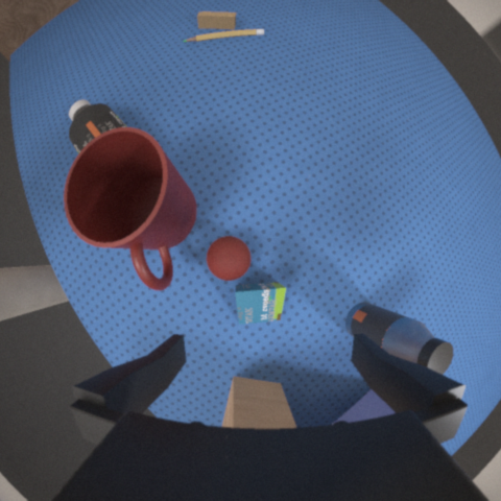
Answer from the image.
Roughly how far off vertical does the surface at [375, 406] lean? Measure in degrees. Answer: 0
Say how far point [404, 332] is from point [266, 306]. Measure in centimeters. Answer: 12.9
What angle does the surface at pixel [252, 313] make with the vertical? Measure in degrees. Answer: 43
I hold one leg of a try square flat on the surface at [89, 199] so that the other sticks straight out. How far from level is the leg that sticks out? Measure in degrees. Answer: 0
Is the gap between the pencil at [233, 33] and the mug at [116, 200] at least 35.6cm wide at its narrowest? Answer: No.
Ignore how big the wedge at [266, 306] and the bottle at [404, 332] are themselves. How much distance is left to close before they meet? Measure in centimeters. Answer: 7.8
